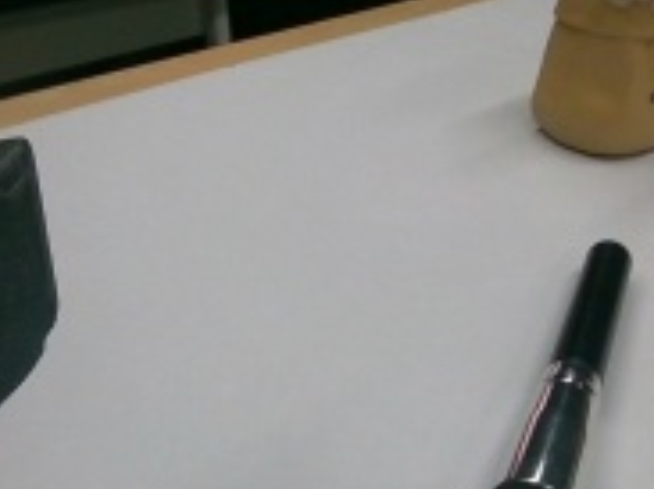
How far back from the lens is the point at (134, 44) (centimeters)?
about 191.1cm
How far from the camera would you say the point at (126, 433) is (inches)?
about 9.1in
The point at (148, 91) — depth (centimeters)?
about 47.5cm
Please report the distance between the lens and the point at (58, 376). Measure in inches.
about 10.0in
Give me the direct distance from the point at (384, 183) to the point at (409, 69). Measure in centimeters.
about 16.3cm
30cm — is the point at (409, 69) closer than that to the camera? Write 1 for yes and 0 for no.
0
